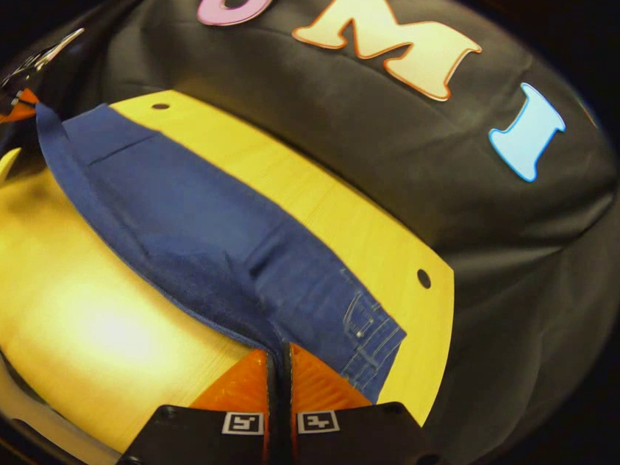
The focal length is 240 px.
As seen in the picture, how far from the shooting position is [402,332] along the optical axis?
36.6 centimetres

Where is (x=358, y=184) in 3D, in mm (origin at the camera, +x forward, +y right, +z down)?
(589, 127, -140)

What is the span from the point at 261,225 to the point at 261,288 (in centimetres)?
11.5

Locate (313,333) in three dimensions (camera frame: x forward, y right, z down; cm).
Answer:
(28.6, 0.8, 15.0)

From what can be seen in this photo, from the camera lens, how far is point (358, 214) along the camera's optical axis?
542 mm

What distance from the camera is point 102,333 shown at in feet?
0.528

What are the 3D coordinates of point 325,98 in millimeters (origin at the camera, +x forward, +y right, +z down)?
(461, 47, -347)

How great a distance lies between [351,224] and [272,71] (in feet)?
1.507

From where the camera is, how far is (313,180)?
1.799 feet

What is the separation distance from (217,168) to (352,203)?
32.2cm

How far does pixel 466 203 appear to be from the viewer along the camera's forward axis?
50.1cm

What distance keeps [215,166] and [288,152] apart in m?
0.241

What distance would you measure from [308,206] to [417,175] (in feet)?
0.919

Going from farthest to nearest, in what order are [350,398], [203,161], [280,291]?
[203,161], [280,291], [350,398]

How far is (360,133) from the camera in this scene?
1.623ft

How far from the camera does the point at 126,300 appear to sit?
0.201 m

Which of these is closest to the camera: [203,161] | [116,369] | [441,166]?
[116,369]

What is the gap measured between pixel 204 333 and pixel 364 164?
0.516 meters

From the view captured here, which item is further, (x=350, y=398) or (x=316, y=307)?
(x=316, y=307)

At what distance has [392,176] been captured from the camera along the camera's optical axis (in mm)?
538

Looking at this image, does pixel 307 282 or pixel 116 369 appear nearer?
pixel 116 369

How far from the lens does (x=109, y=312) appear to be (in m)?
0.181

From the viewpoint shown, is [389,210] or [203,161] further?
[389,210]
